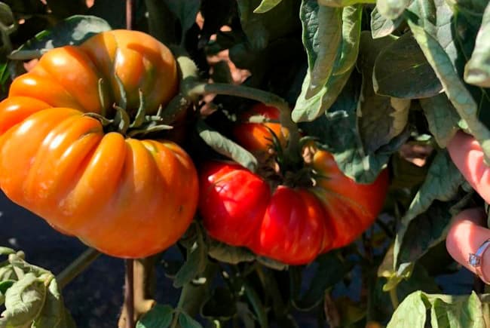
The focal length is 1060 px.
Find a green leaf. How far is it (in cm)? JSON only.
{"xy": [340, 63], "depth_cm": 43.6}
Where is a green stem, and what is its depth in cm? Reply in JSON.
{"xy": [257, 97], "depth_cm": 50.1}
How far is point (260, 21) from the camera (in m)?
0.52
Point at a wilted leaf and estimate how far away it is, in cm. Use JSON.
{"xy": [430, 193], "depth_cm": 49.7}
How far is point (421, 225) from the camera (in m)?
0.52
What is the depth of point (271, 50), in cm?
55.3
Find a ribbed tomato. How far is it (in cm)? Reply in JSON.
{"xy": [288, 209], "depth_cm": 51.9}
